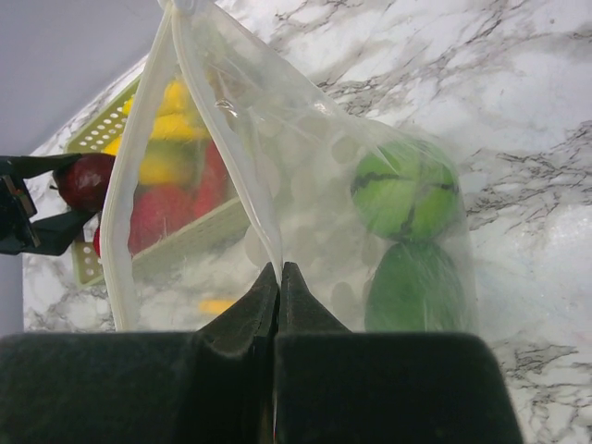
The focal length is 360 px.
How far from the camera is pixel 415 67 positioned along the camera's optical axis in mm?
340

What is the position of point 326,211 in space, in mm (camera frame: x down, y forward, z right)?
(-12, 357, 27)

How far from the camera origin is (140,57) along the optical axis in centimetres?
57.7

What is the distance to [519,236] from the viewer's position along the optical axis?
0.281 meters

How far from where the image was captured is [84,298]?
22.57 inches

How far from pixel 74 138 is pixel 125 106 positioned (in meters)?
0.106

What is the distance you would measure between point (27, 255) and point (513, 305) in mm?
800

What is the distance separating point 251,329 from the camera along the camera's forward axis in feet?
0.263

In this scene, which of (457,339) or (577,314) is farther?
(577,314)

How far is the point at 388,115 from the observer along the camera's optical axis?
0.349m

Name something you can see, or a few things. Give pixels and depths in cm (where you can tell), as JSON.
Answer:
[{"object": "clear zip-top bag", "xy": [278, 149]}, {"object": "toy watermelon", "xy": [404, 190], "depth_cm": 33.4}]

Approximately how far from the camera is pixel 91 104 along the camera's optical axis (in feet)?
2.090

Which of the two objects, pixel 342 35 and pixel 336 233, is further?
pixel 342 35

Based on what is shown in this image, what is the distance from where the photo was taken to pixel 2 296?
0.693m

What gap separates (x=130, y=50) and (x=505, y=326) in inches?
24.27

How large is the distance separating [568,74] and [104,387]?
1.174 ft

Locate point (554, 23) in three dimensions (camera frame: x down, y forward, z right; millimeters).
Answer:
(-159, 286, 204)
